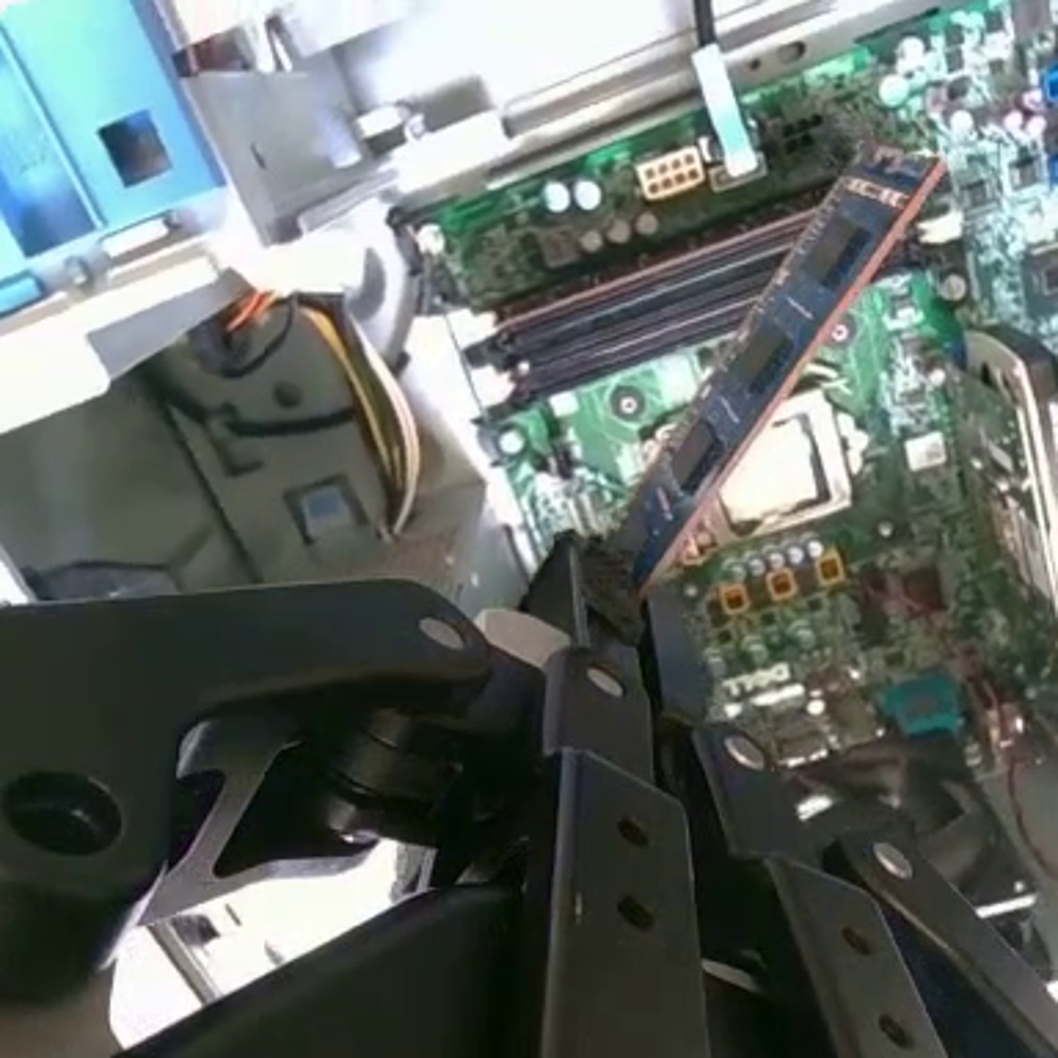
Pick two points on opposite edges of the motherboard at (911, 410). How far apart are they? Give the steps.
Physical span ≈ 24.4 cm
Endpoints: (779, 78), (1032, 716)
Apparent span = √((1032 − 779)² + (716 − 78)²) = 686 px
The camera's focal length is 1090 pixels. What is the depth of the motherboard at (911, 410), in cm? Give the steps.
Distance = focal length × physical span / apparent span = 1090 × 24.4 / 686 = 38.8 cm
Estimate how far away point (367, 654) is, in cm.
10.0
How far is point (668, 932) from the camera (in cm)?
8.3
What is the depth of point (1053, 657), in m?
0.359
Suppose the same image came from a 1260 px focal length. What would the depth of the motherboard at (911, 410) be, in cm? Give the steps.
Distance = focal length × physical span / apparent span = 1260 × 24.4 / 686 = 44.8 cm
